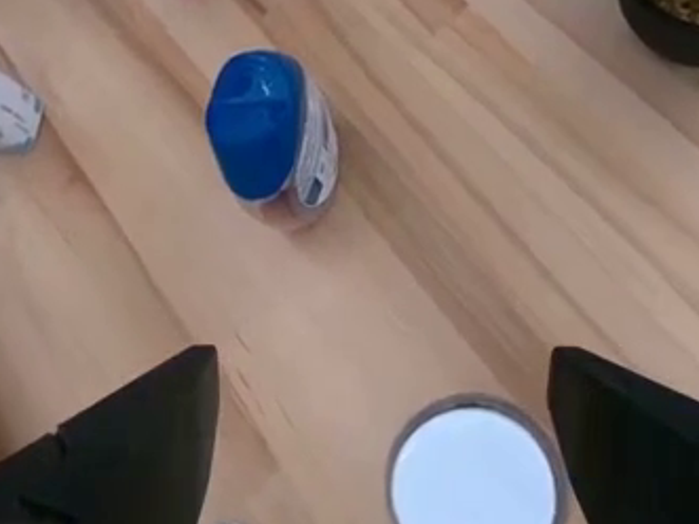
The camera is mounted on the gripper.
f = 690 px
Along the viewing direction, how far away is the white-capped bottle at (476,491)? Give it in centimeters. 21.1 centimetres
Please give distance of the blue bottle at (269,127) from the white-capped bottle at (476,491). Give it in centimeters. 16.3 centimetres
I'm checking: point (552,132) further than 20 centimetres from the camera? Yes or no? Yes
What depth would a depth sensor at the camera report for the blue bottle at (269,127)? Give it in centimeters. 28.7 centimetres
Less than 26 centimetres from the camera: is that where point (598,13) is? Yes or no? No
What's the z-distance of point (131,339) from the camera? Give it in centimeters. 37.6 centimetres
